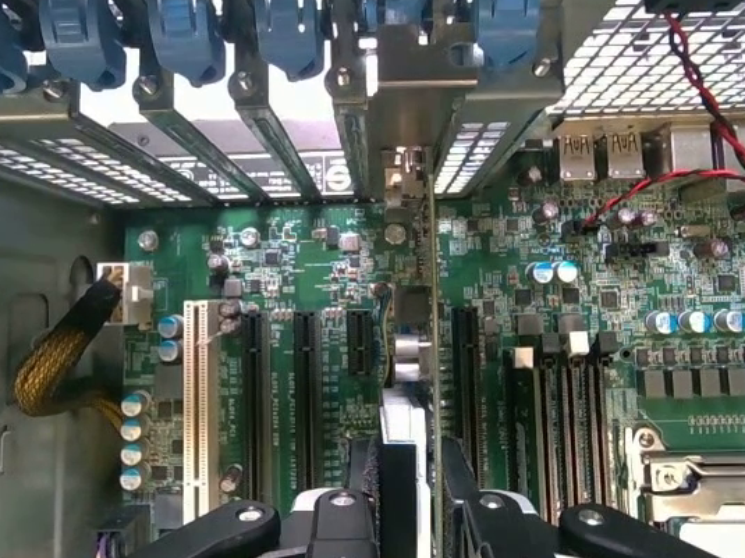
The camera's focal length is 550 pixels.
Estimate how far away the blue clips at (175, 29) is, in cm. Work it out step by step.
Physical size ≈ 1.2 cm
Edge pixels: (152, 34), (217, 22)
Apparent size = sqrt((217 - 152)^2 + (34 - 22)^2) = 66 px
Distance = focal length * physical size / apparent size = 550 * 1.2 / 66 = 10.0 cm
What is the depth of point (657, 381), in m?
0.207
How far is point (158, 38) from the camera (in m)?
0.101
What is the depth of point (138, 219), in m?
0.223
